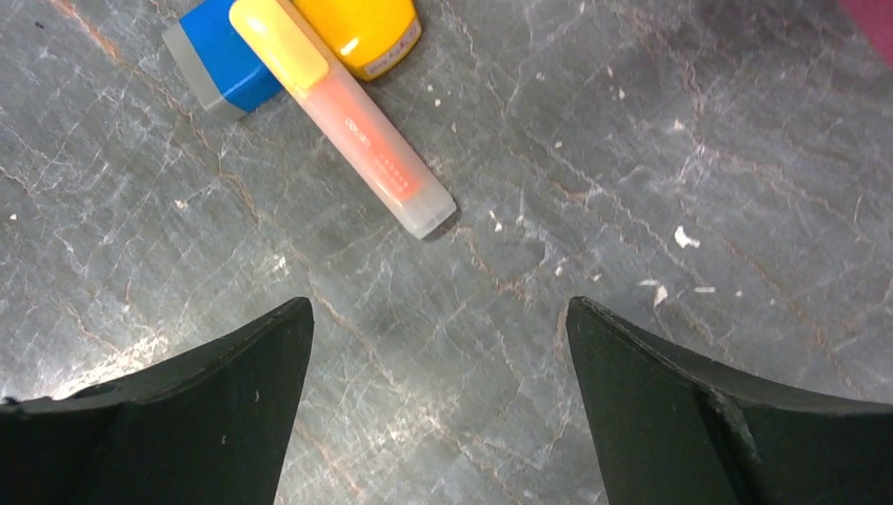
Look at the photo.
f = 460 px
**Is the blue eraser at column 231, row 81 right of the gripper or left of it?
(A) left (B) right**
A

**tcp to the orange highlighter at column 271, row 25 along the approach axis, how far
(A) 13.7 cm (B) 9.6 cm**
B

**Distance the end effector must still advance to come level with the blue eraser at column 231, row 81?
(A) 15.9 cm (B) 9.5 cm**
B

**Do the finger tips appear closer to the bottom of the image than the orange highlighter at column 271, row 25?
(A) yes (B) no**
A

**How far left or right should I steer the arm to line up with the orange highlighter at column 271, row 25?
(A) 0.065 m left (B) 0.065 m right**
A

